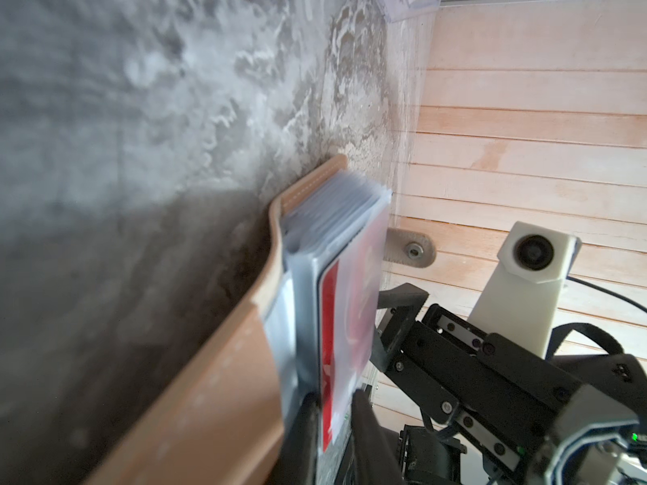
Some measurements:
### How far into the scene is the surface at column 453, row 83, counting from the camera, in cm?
Roughly 60.6 cm.

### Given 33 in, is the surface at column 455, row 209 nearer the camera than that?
yes

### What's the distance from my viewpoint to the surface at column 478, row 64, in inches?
The depth is 23.1 in.

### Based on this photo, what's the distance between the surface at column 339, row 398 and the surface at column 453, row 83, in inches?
Close to 27.3 in.

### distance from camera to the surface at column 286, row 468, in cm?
6.1 cm, roughly.

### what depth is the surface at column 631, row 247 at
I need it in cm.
Around 53.2 cm.

